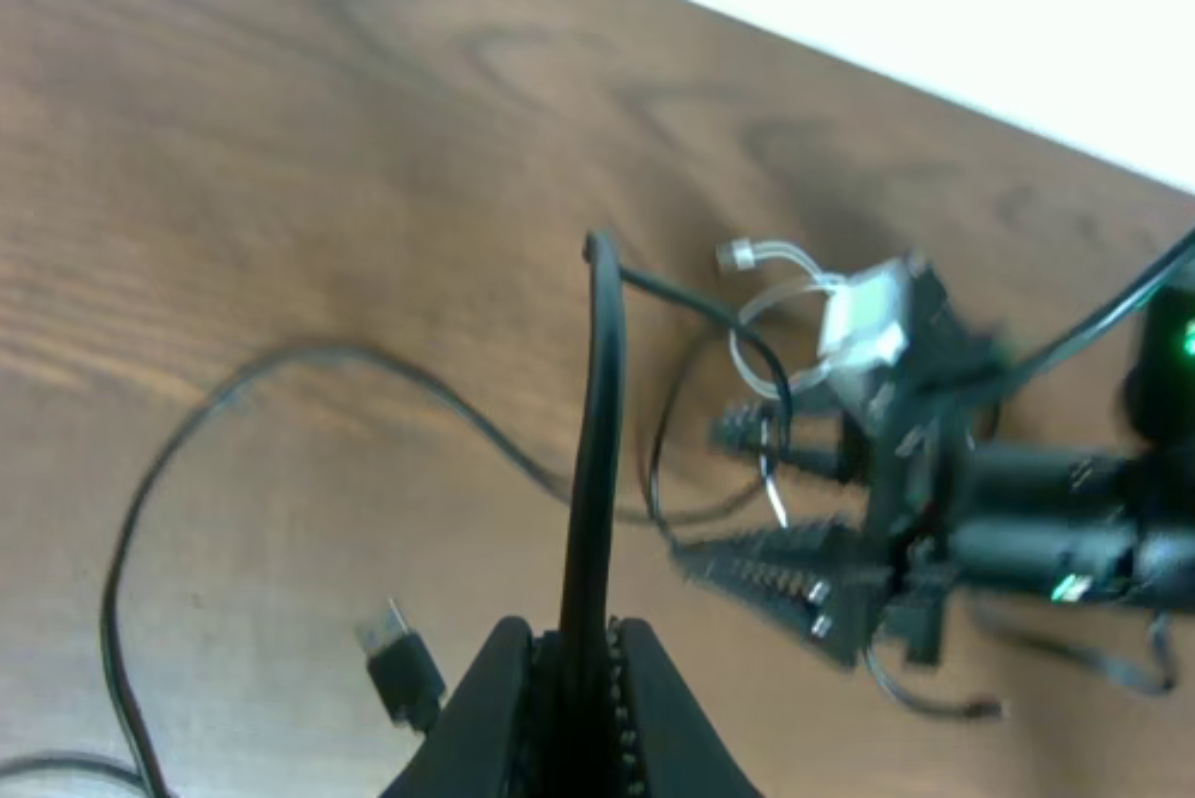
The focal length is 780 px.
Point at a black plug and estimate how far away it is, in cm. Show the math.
Location: (403, 667)
Endpoints: (375, 682), (429, 655)
Size in the image = √((429 − 375)² + (682 − 655)²) = 60 px
Real size ≈ 2.8 cm
Depth = focal length × real size ÷ size in the image = 780 × 2.8 ÷ 60 = 36.4 cm
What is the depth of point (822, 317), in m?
0.534
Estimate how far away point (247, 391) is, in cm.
39.1
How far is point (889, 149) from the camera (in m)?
0.595
